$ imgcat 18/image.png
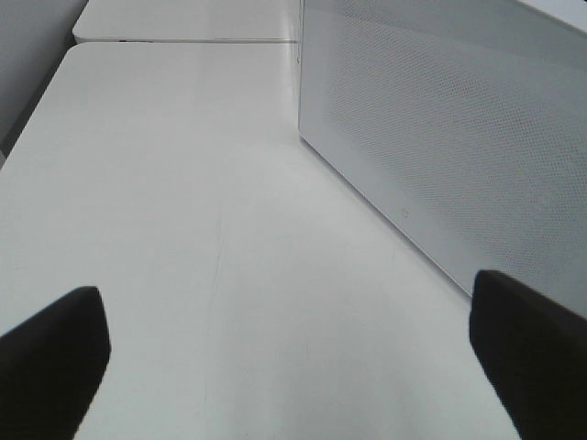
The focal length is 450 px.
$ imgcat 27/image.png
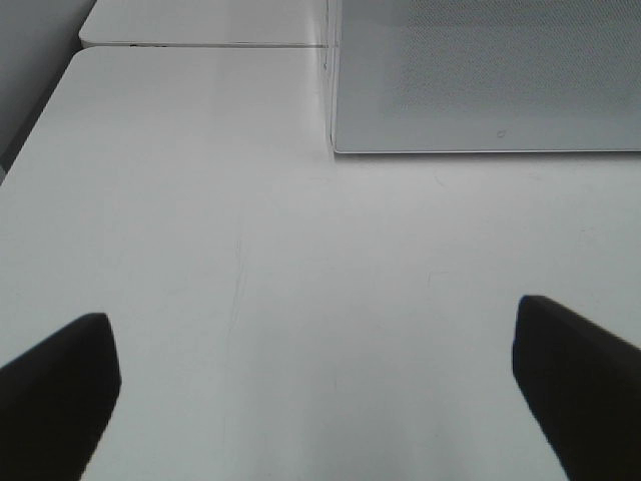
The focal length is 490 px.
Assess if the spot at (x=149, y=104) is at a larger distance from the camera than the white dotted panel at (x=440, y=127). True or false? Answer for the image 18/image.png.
True

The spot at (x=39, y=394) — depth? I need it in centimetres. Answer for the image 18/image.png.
About 9 cm from the camera.

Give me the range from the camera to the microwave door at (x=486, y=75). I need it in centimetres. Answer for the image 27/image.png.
Roughly 45 cm from the viewpoint.

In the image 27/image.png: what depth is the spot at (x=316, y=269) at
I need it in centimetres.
Estimated at 44 cm.

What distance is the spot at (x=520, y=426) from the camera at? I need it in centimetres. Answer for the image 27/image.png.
Depth: 35 cm.

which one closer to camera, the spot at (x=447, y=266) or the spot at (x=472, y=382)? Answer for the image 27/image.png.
Going with the spot at (x=472, y=382).

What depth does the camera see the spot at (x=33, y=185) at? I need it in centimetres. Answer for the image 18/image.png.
It's roughly 49 cm from the lens.

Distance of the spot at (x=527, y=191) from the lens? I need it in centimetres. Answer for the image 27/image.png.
Its depth is about 50 cm.

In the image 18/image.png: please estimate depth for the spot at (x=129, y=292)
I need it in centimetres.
Looks like 40 cm.

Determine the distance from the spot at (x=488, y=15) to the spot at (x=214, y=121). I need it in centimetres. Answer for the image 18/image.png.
That's roughly 36 cm.

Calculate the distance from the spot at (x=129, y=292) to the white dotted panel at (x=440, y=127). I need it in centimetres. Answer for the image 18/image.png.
Looks like 30 cm.

